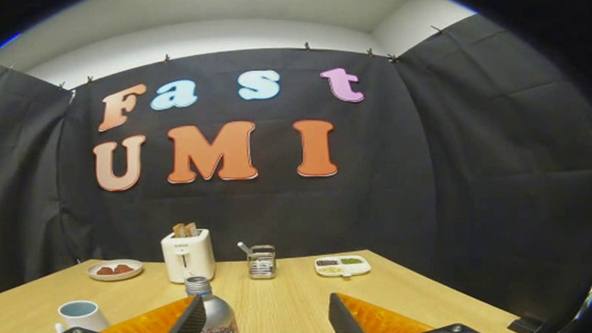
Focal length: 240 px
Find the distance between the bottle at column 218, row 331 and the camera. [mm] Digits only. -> 205
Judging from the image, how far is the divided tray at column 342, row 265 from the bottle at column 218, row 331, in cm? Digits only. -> 59.3
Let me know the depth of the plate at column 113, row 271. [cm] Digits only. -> 59.0
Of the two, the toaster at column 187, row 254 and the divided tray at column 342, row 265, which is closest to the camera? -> toaster
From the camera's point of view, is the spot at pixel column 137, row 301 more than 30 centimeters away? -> yep
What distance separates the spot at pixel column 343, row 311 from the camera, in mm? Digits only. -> 104
